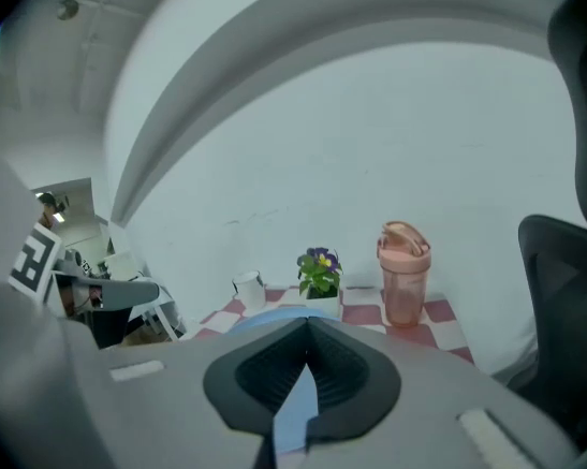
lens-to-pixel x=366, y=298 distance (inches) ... 13.7
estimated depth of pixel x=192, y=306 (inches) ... 37.8
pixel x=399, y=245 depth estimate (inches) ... 8.8
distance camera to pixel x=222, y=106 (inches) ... 17.8
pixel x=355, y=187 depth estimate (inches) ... 13.5
